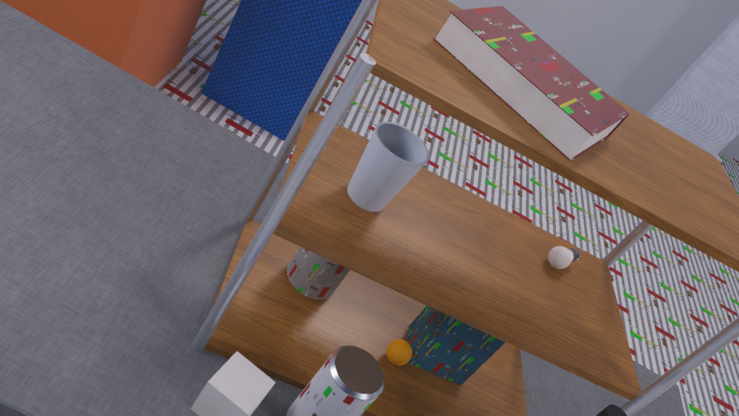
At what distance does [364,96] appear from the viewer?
2835 millimetres

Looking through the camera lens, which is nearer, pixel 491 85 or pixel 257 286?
pixel 491 85

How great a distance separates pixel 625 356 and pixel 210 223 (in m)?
0.560

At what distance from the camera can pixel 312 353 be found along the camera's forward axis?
870mm

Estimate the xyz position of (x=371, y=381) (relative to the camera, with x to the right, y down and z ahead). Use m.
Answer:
(0.002, 0.183, 0.734)

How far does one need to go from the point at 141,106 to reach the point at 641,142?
0.714 metres

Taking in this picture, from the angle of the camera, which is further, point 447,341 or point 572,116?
point 447,341

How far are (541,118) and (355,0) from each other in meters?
1.499

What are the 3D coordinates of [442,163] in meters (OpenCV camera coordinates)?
(0.289, -0.175, 2.763)

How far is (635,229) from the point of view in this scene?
93.3 cm

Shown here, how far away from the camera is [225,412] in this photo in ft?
2.384

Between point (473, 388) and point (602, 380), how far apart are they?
0.231m

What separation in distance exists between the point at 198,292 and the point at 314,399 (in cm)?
21.9

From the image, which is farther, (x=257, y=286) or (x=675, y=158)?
(x=257, y=286)

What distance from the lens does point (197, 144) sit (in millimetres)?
1062

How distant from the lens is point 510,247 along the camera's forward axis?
876 mm

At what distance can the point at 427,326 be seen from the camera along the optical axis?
92.8 cm

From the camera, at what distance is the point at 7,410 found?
2.178 ft

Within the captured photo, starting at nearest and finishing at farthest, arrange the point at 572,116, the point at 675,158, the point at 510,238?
the point at 572,116
the point at 675,158
the point at 510,238

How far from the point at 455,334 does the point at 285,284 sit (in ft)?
0.766

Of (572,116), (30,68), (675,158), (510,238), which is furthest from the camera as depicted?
(30,68)

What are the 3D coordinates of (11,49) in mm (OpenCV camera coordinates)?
(-515, -228, 1005)

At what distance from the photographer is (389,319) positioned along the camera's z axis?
98.3 centimetres
